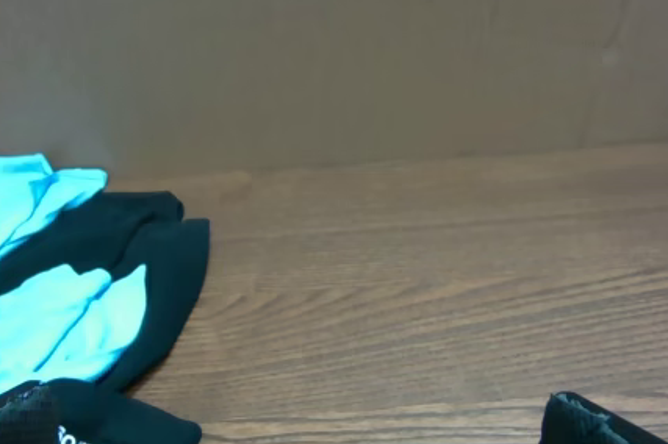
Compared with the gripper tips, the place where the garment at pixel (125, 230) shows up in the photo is higher.
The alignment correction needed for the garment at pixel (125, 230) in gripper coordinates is 16.8 centimetres left and 13.9 centimetres down.
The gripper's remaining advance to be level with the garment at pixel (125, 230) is 36.0 centimetres.
